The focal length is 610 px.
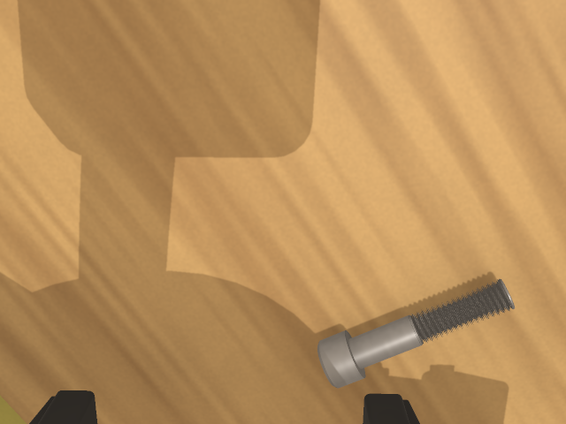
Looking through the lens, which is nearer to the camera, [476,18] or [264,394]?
[476,18]

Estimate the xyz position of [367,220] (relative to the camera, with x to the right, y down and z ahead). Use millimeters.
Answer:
(15, 2, 109)

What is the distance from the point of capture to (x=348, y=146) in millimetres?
104

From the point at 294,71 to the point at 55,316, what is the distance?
0.066m

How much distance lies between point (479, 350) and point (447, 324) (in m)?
0.015

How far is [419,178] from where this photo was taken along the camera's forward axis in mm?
106

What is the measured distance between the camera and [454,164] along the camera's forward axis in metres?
0.105

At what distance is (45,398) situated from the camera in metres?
0.125

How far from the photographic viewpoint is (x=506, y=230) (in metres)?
0.108

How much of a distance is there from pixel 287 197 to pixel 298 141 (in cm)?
1.0

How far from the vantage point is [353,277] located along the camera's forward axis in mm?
113

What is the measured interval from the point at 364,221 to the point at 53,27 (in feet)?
0.204

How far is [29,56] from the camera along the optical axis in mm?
102

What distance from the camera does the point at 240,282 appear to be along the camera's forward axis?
0.374 ft

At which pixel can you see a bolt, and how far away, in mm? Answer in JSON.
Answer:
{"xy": [405, 334], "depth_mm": 108}

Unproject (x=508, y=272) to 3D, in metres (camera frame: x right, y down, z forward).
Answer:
(0.041, 0.011, 0.111)
